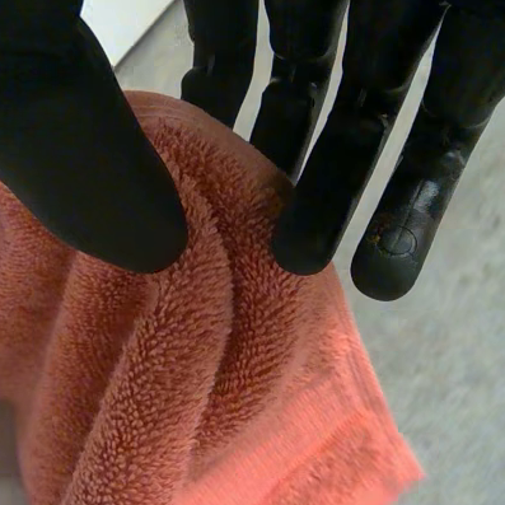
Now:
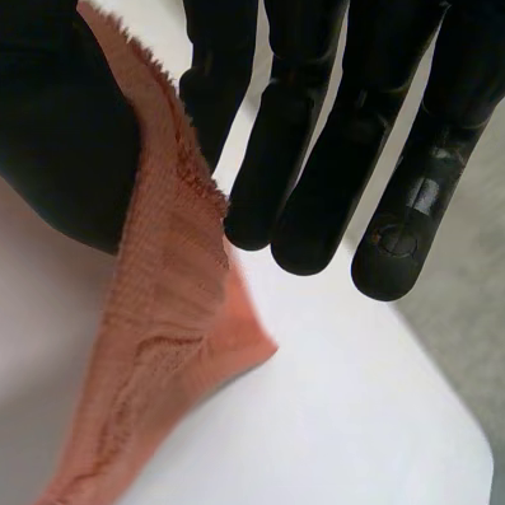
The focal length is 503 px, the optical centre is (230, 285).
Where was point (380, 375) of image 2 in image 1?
out of view
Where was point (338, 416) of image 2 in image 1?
out of view
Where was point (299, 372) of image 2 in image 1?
out of view
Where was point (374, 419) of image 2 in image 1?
out of view
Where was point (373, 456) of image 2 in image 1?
out of view
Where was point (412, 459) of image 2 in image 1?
out of view
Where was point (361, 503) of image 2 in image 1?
out of view
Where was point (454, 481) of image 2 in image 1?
out of view
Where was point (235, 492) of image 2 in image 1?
out of view
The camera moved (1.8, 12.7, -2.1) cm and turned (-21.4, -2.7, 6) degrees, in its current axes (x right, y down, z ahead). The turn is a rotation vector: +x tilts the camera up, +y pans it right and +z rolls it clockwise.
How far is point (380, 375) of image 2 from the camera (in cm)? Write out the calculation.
Same point in image 1: out of view, so can't triangulate
Depth ≈ 61.4 cm
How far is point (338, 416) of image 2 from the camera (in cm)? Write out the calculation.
Same point in image 1: out of view, so can't triangulate
Depth ≈ 50.5 cm
